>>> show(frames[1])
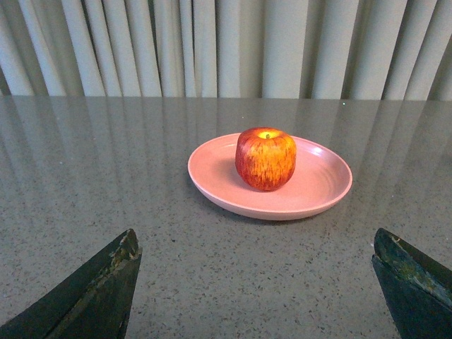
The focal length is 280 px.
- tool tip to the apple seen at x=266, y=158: 20 centimeters
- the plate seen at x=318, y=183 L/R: Right
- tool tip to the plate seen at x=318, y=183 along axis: 22 centimeters
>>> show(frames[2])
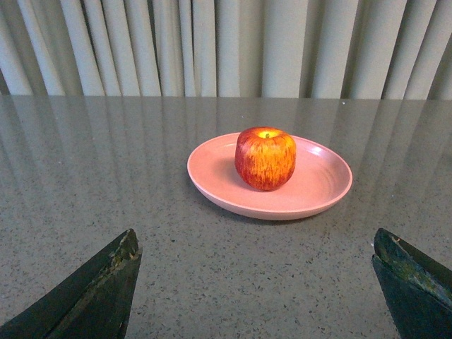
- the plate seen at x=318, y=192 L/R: Right
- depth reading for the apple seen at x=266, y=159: 30 centimeters
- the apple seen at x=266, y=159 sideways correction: Right: 3 centimeters
